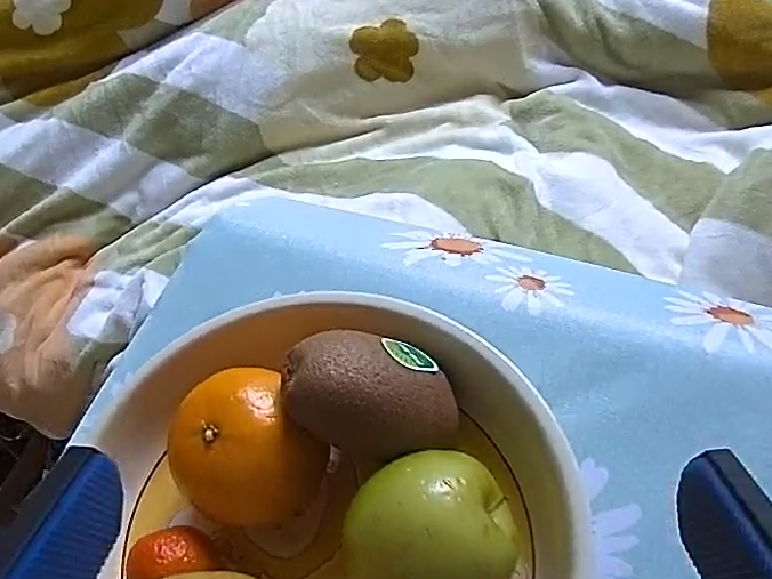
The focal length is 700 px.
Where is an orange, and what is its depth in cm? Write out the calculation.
Location: (242, 460)
Edge pixels: (198, 385), (286, 518)
Apparent size = sqrt((286 - 198)**2 + (518 - 385)**2) = 159 px
Actual size ~ 5.5 cm
Distance from the camera = focal length * actual size / apparent size = 700 * 5.5 / 159 = 24.2 cm
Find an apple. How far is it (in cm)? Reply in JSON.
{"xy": [426, 532], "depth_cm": 19.2}
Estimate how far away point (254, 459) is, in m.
0.221
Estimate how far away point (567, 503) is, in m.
0.204
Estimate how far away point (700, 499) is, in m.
0.103
